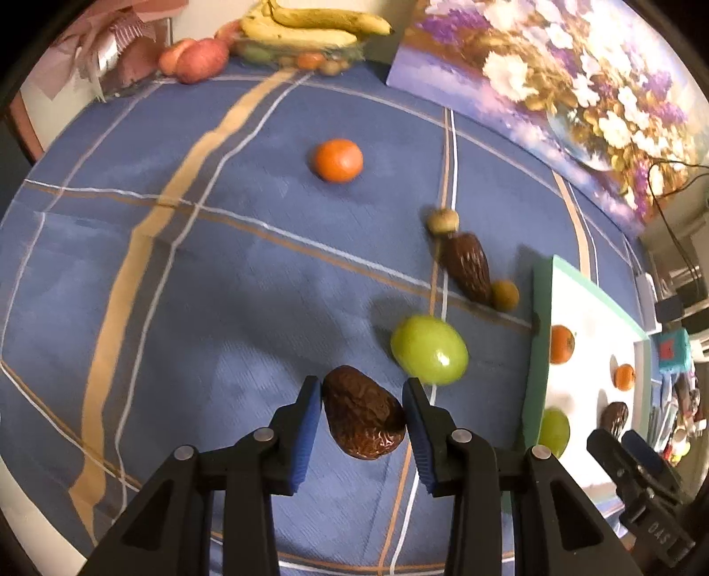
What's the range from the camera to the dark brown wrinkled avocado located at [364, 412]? It's 10.3 centimeters away.
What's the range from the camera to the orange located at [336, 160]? It's 18.2 centimeters away.
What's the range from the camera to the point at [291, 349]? It's 16.1 centimeters away.
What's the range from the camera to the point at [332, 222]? It's 19.2 centimeters away.
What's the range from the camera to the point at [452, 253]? It's 18.7 centimeters away.
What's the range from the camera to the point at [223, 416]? It's 14.0 centimeters away.
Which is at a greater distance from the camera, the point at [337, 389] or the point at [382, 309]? It's the point at [382, 309].
